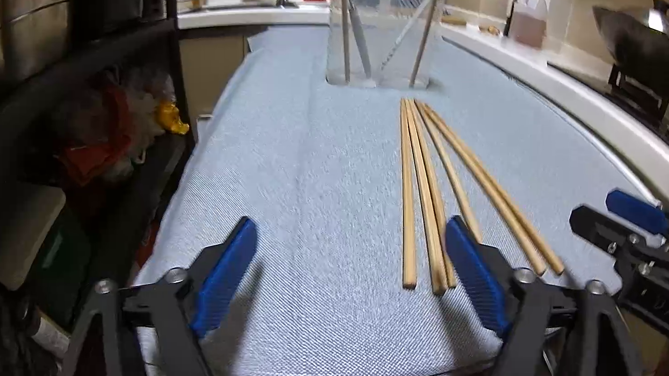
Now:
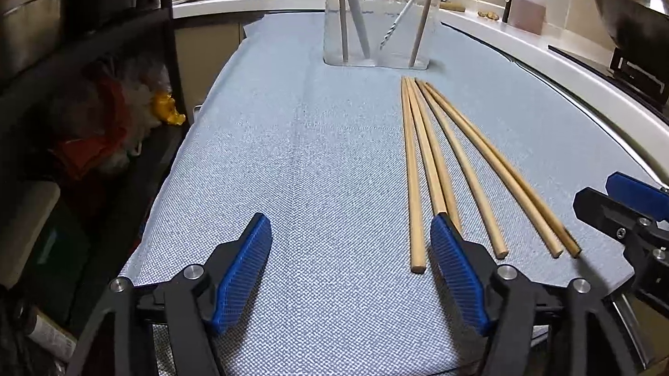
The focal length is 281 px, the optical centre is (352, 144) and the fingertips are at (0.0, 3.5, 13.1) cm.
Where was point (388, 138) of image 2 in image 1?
[386, 161]
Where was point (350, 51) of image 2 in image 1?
[352, 70]
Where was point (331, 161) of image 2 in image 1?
[332, 185]
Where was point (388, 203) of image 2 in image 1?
[384, 224]
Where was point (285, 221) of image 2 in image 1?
[290, 238]
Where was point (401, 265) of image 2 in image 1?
[394, 282]
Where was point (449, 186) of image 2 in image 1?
[441, 209]
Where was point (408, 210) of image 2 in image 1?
[402, 231]
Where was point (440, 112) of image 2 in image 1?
[436, 135]
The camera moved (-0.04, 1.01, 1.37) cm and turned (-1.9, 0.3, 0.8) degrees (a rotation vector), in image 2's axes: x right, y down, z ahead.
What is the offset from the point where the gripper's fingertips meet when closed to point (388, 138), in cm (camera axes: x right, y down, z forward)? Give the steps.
In image 1: (386, 161)
Lens distortion: small
With the camera's turn undone = (386, 161) rotated by (1.9, -0.3, -0.8) degrees = (385, 151)
Disparity in y = 151 − 138 = 13 px
Pixels from centre = 151 − 144 = 7 px
Depth = (focal length × move down − pixels from centre × move ahead) / disparity = (281 × 1.01 − 7 × 1.37) / 13 = (283.81 − 9.59) / 13 = 274.22 / 13 = 21.1 cm
Right of the camera = (x − centre x) × depth / focal length = (388 − 352) × 21.1 / 281 = 2.7 cm
Down from the camera = (y − centre y) × depth / focal length = (138 − 144) × 21.1 / 281 = -0.5 cm
Offset = (right, down, depth) − fingertips = (2.7, -0.5, 21.1) − (0.0, 3.5, 13.1) = (2.7, -4.0, 8.0) cm
Between the fingers? no
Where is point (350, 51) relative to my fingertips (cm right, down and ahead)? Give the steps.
In image 1: (352, 70)
Lens distortion: too large to triangulate
Estimated depth ≈ 33.2 cm
Right of the camera ≈ -0.1 cm
Down from the camera ≈ -11.5 cm
Offset = (right, down, depth) − fingertips = (-0.1, -11.5, 33.2) − (0.0, 3.5, 13.1) = (-0.1, -15.0, 20.1) cm
Between the fingers? no
